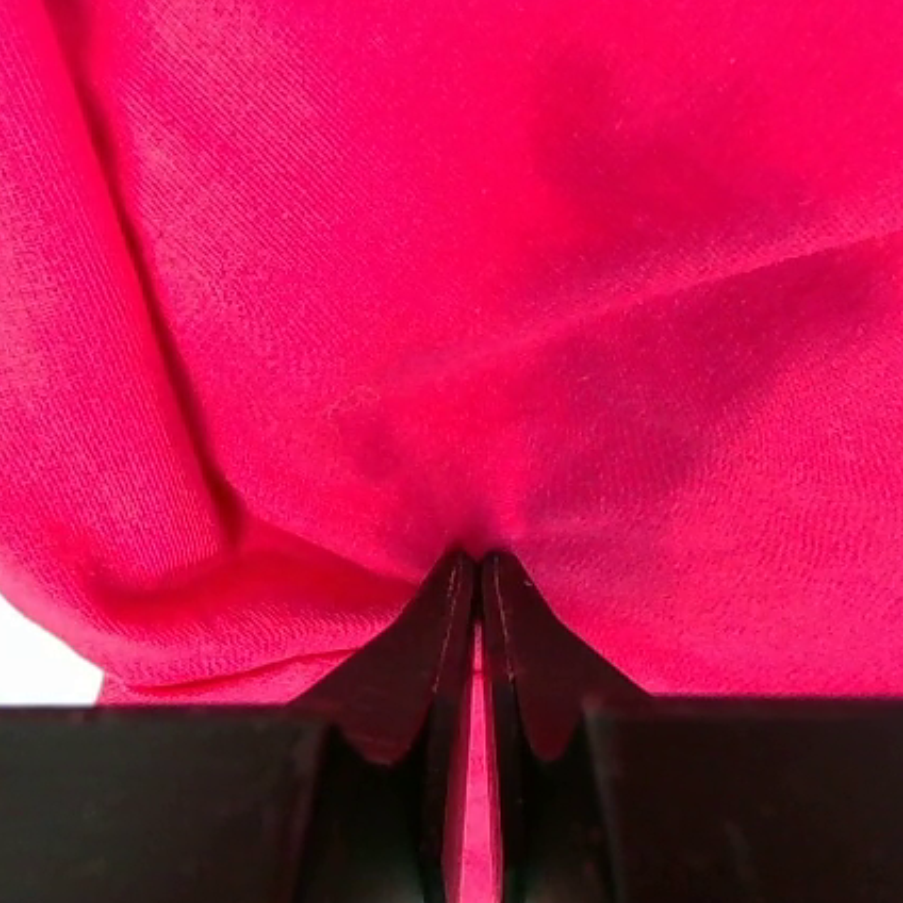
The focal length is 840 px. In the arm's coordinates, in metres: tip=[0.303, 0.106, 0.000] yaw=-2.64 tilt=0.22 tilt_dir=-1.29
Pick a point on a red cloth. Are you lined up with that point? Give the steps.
Red cloth: pixel (718, 282)
Where the gripper would land: (476, 567)
Error right in the image ≈ 0.033 m
Error up in the image ≈ 0.055 m
Image right, in the arm's axes = (cos(yaw), sin(yaw)) = (cos(-2.64), sin(-2.64)) = (-0.877, -0.481)
Image up, in the arm's axes = (-sin(yaw), cos(yaw)) = (0.481, -0.877)
Move = error right × image right + error up × image up = 0.033 × (-0.877, -0.481) + 0.055 × (0.481, -0.877) = (-0.002, -0.064) m
New position = tip + move = (0.303, 0.106) + (-0.002, -0.064) = (0.301, 0.042) m
Distance to move = √((-0.002)² + (-0.064)²) = 0.064 m
Lined up (within 0.02 m)? 0.064 ≥ 0.02, so no
